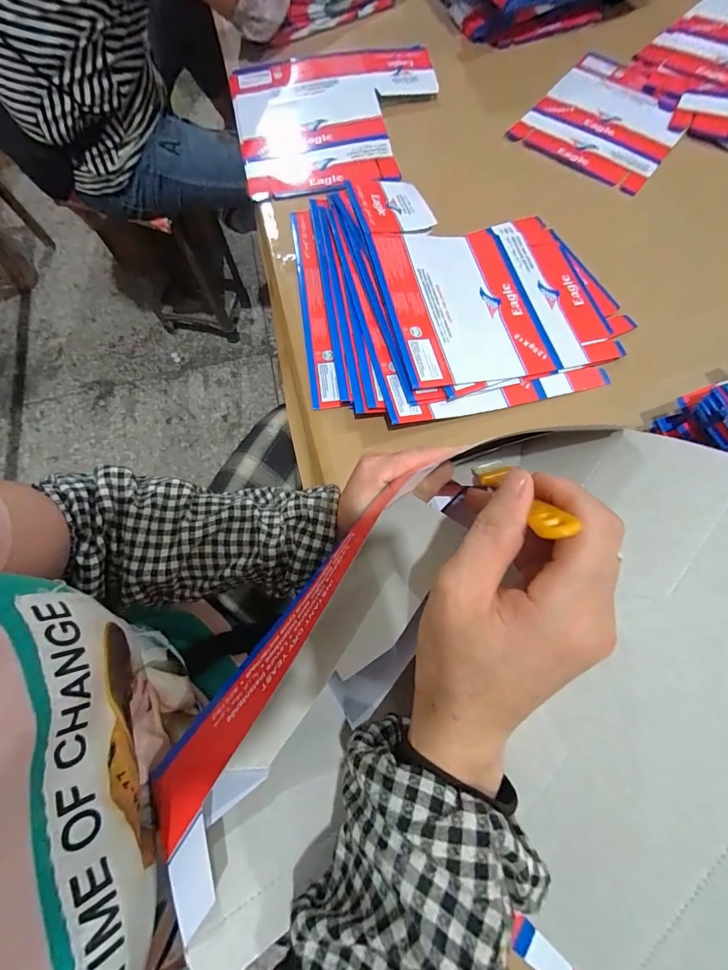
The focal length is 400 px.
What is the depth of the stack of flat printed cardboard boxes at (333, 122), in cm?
65.2
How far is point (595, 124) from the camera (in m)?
0.65
